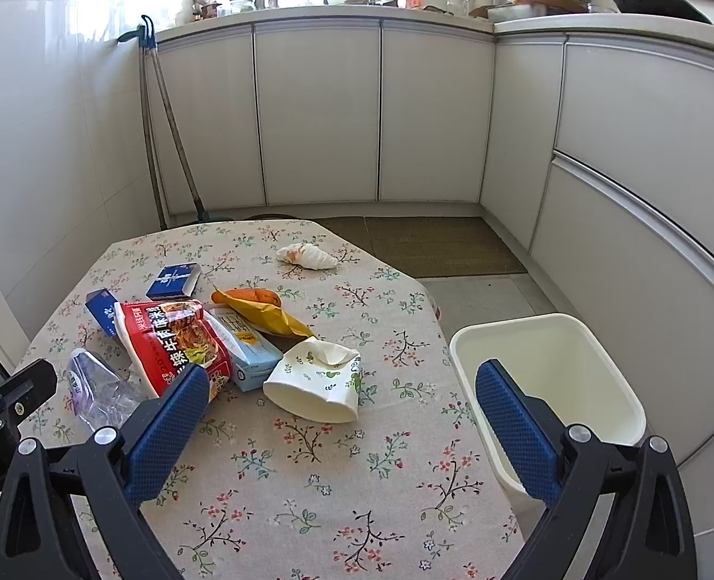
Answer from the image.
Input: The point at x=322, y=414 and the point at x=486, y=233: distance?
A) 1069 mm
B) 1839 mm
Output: A) 1069 mm
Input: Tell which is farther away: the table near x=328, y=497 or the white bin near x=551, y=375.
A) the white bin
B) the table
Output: A) the white bin
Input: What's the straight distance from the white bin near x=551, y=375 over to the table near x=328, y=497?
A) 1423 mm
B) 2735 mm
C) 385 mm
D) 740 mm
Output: C) 385 mm
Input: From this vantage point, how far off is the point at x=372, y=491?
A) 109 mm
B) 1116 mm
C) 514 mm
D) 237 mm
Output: D) 237 mm
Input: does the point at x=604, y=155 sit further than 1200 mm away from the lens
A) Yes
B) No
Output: B) No
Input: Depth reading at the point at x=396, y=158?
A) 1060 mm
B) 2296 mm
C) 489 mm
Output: A) 1060 mm
